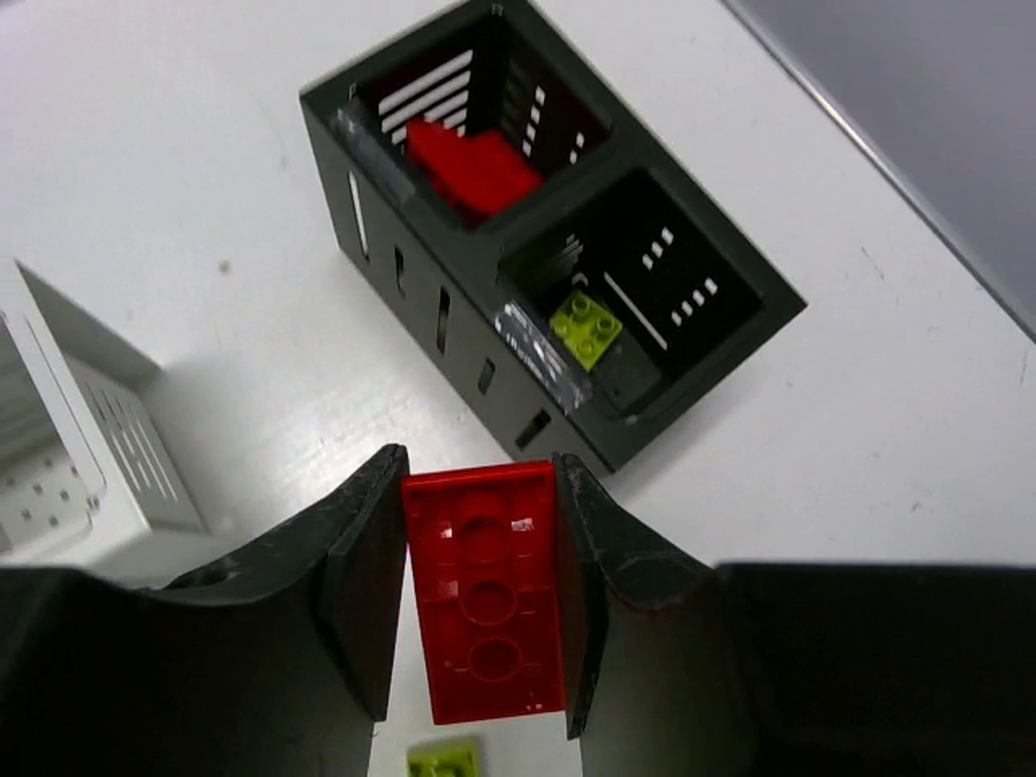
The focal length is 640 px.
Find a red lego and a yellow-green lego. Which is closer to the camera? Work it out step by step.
Red lego: pixel (470, 162), depth ≈ 28.3 cm
Yellow-green lego: pixel (586, 329), depth ≈ 32.9 cm
Compare the depths: 28.3 < 32.9
Closer: red lego
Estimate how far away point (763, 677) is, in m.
0.04
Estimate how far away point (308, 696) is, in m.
0.07
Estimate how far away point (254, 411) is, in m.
0.34
